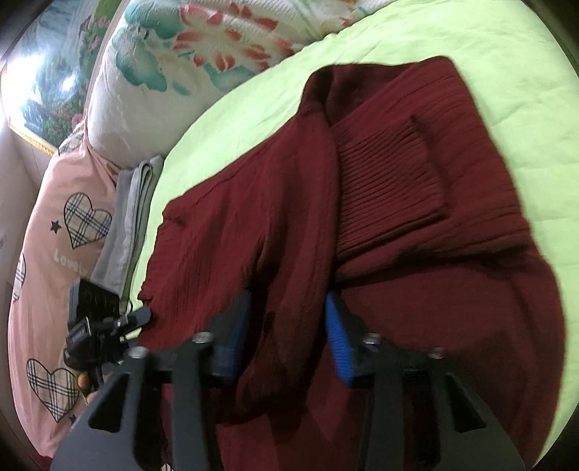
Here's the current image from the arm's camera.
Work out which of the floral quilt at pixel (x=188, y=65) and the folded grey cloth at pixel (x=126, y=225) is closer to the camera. floral quilt
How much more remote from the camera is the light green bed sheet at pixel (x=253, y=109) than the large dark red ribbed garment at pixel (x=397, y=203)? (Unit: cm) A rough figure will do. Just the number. 20
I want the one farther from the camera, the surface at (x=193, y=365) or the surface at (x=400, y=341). surface at (x=400, y=341)
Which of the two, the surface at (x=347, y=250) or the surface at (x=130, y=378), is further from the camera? surface at (x=347, y=250)
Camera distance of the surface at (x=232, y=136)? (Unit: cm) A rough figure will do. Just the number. 32
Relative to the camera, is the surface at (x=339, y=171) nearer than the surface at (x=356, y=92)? Yep
